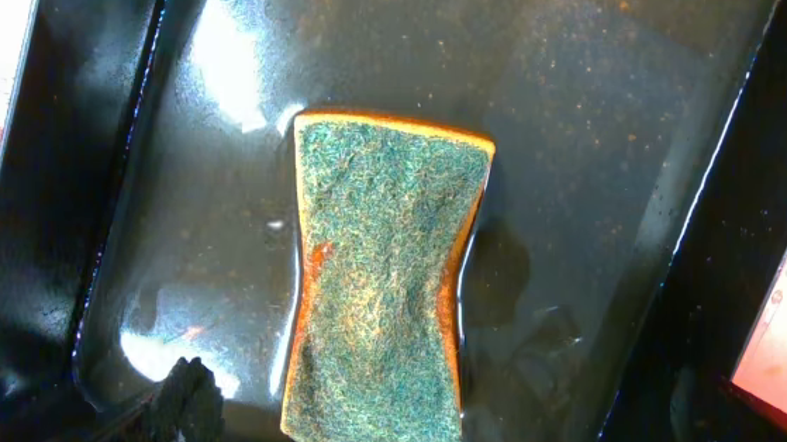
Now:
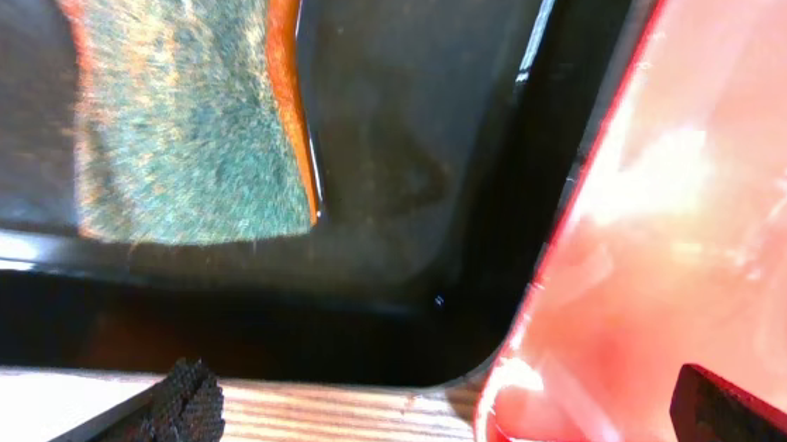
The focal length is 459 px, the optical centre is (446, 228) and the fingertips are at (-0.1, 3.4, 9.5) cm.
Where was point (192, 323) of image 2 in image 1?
out of view
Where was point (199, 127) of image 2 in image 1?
[386, 363]
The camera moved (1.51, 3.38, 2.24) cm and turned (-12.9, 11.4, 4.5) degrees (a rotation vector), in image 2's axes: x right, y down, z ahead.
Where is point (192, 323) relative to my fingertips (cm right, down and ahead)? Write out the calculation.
Match in image 1: out of view, so can't triangulate
Depth by eye ≈ 13.8 cm
Right of the camera = (x - centre x) × depth / focal length = (192 - 446) × 13.8 / 459 = -7.6 cm
Down from the camera = (y - centre y) × depth / focal length = (323 - 228) × 13.8 / 459 = 2.9 cm
From the fingertips = (right, down, depth) - fingertips = (-7.6, 2.9, 13.8) - (-0.1, 3.4, 9.5) = (-7.5, -0.5, 4.3) cm
If I closed now, would that point be between the fingertips? no
